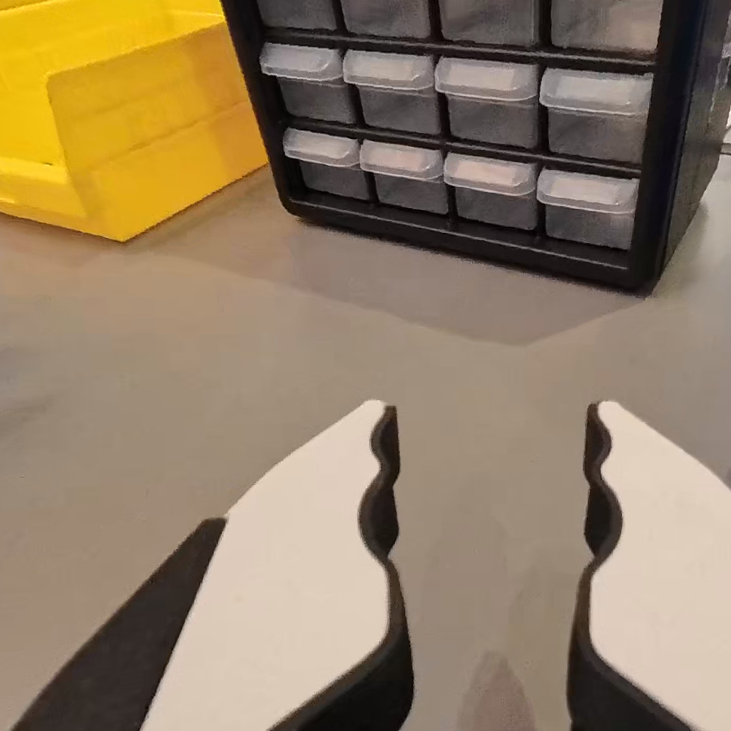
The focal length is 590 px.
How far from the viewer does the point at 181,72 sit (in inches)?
18.25

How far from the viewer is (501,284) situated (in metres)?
0.351

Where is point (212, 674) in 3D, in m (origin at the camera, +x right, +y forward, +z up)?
(-0.017, 0.069, -0.037)

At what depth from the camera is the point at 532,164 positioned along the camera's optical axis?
32.7 centimetres

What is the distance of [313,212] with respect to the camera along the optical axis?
1.437 ft

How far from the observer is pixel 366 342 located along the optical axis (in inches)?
12.91

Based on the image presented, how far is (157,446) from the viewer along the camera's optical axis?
0.290 metres

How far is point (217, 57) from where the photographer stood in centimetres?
48.4

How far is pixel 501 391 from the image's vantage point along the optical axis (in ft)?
0.902

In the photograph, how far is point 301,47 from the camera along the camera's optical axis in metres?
0.383

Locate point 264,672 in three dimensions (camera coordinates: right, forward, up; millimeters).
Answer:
(-11, 68, -36)
